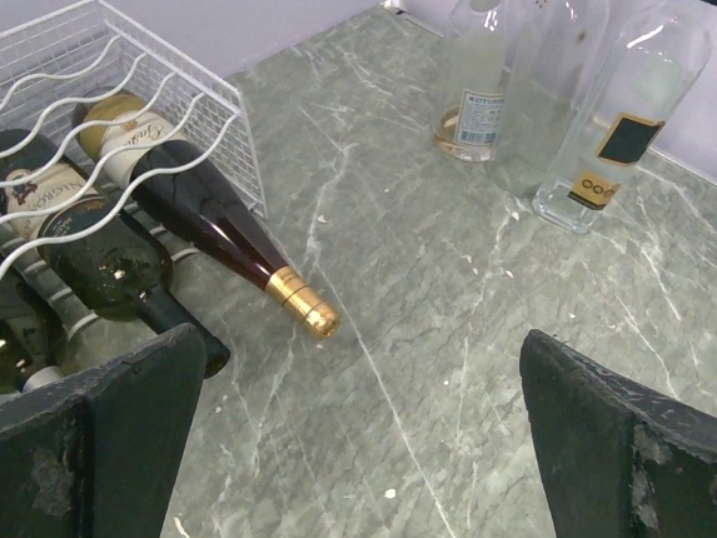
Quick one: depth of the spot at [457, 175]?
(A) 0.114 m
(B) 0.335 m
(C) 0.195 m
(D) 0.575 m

D

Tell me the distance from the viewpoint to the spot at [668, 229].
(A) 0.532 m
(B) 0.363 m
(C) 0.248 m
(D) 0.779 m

A

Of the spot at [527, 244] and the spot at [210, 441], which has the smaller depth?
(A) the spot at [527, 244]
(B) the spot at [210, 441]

B

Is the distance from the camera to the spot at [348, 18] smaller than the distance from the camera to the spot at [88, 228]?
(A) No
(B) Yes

A

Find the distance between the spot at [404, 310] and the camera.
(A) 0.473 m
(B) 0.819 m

A

